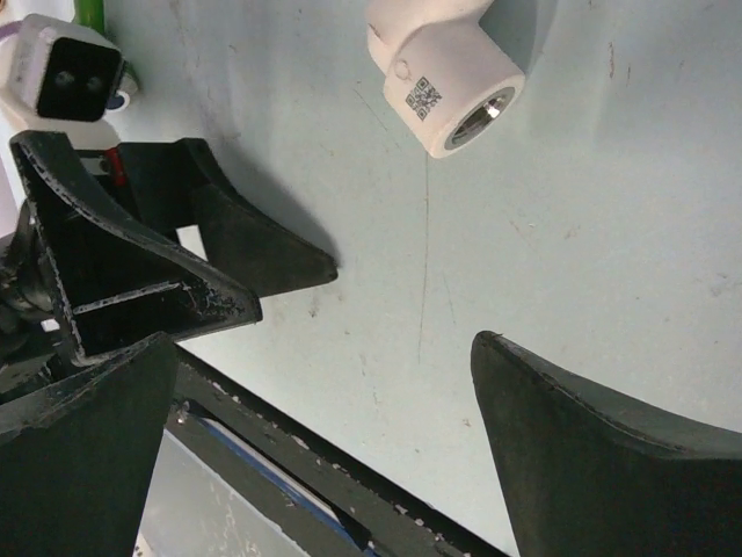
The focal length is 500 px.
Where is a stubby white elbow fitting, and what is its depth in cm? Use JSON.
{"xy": [455, 80], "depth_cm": 14.9}
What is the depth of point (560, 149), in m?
0.167
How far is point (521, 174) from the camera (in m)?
0.180
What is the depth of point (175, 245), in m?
0.201
